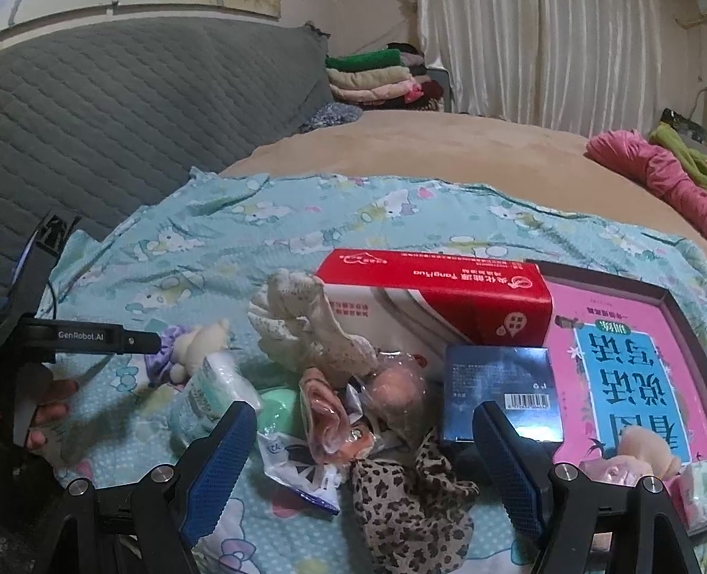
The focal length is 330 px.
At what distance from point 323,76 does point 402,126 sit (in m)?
0.729

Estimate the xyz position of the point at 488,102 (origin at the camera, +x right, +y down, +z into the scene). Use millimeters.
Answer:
(1097, -1584, 2285)

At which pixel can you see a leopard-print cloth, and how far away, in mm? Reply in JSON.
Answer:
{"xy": [411, 512], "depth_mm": 151}

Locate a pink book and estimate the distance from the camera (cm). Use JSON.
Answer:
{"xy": [634, 368], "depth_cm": 22.8}

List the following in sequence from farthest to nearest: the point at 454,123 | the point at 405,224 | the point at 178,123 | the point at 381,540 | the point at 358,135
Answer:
the point at 454,123
the point at 358,135
the point at 178,123
the point at 405,224
the point at 381,540

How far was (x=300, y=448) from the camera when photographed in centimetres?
18.5

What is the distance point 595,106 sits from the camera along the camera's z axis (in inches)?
77.11

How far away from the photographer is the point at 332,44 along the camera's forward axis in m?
2.178

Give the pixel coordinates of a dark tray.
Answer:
(700, 362)

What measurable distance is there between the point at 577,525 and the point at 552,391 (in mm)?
143

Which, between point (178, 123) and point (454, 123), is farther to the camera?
point (454, 123)

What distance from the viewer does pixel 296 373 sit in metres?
0.267

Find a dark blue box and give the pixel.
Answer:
(501, 395)

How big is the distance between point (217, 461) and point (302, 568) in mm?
142

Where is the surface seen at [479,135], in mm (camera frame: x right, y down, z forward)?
(469, -589, 1094)

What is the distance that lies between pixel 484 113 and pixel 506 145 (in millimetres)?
1826

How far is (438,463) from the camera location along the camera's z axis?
0.159 metres

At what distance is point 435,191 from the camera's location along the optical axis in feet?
1.955

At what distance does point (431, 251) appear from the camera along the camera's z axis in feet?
1.424

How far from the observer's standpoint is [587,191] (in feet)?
2.080

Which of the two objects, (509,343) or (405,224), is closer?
(509,343)

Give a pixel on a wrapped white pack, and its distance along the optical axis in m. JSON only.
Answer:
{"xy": [209, 395], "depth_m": 0.189}
